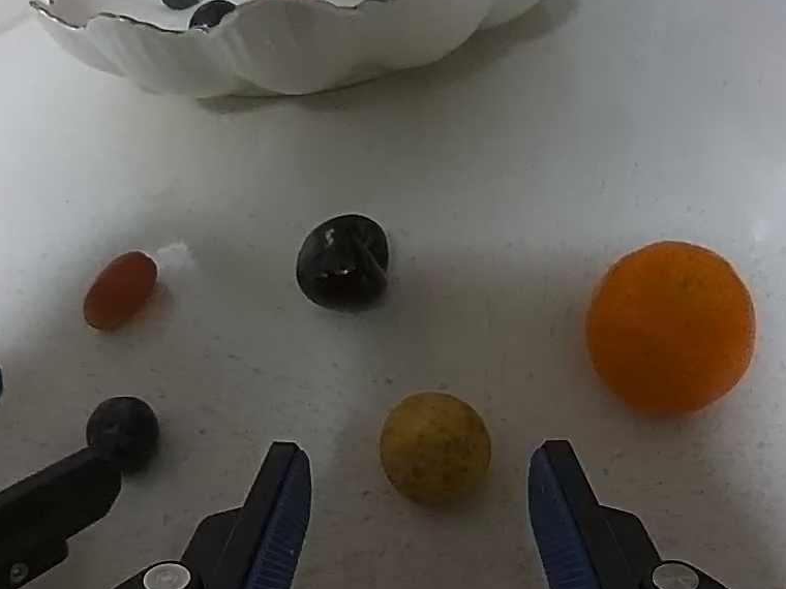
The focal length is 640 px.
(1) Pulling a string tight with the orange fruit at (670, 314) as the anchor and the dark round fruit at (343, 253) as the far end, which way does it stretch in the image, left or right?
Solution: Left.
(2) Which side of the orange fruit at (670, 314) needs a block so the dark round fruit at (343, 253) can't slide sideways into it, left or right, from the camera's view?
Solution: Left.
